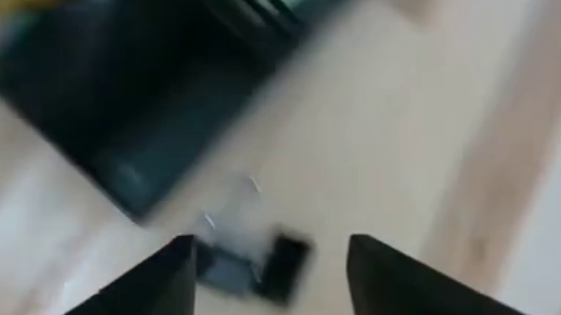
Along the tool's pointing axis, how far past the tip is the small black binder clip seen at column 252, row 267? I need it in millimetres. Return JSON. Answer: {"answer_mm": 94}
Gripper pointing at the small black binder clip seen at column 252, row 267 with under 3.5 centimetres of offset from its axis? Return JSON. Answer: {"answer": false}
